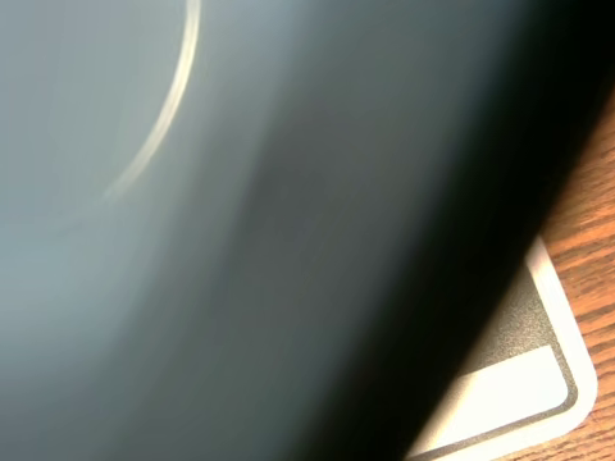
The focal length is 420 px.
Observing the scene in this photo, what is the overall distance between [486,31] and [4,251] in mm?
141

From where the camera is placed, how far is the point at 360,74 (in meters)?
0.11

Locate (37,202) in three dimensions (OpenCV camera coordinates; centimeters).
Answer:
(-7.4, -0.8, 11.1)

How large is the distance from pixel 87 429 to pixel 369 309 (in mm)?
84

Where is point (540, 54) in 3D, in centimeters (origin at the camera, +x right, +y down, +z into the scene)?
(5.8, -4.4, 10.6)

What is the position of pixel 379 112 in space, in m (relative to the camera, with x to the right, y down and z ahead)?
(0.019, -0.031, 0.108)

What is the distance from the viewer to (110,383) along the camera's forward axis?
11.2cm

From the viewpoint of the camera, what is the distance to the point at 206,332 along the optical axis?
0.11 meters

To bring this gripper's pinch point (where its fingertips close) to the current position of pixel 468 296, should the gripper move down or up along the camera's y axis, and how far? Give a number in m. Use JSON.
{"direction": "up", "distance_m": 0.018}

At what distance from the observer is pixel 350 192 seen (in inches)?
4.28

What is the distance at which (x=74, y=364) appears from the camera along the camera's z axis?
112 millimetres

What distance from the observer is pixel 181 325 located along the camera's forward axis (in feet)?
0.37

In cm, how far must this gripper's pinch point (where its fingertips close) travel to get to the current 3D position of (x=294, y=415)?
2.2

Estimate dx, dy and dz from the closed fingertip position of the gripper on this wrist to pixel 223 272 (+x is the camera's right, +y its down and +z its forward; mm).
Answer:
(-19, -23, 16)

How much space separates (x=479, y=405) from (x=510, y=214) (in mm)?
46

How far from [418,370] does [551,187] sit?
0.183 feet

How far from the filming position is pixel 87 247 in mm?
112

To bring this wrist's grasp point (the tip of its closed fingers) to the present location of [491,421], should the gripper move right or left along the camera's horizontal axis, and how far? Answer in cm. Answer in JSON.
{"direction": "right", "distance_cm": 4.5}

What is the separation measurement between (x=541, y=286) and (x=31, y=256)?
12.8cm

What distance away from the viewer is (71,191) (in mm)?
111

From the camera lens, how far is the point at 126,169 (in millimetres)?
111

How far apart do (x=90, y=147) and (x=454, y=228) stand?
3.88 inches
